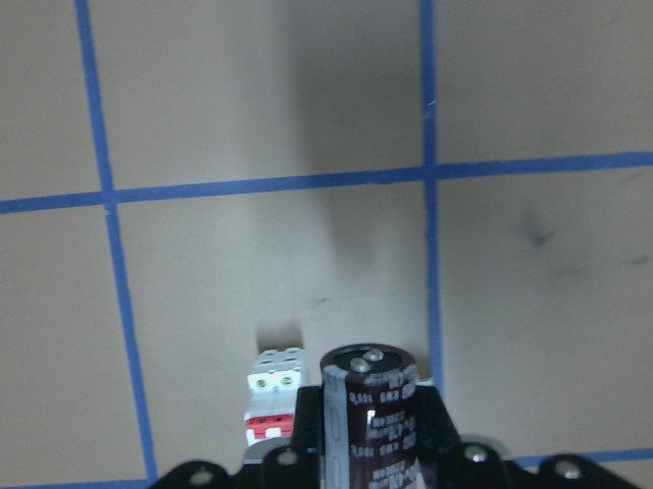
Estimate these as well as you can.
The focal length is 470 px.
Query: how far away is the surface at (x=231, y=271) from the surface at (x=568, y=199)
Result: 26 cm.
Query: Find the difference in distance from the camera, the surface at (x=54, y=421) versus the surface at (x=81, y=42).
Result: 5 cm.
Query: Checking: how far is the surface at (x=24, y=380) from my camera right now?
Result: 38 cm.
